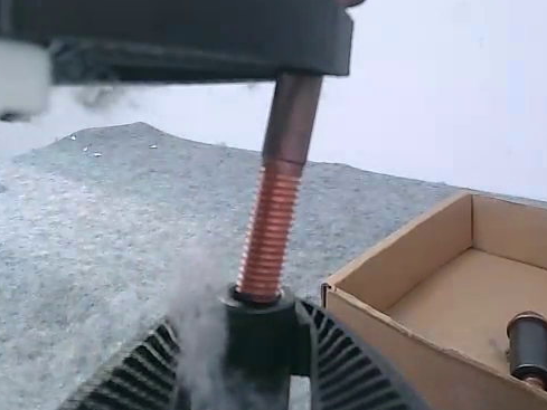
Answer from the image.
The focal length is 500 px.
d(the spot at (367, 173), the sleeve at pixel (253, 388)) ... 39.3 centimeters
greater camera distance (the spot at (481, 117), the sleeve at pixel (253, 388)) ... the spot at (481, 117)
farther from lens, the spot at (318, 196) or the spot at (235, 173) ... the spot at (235, 173)
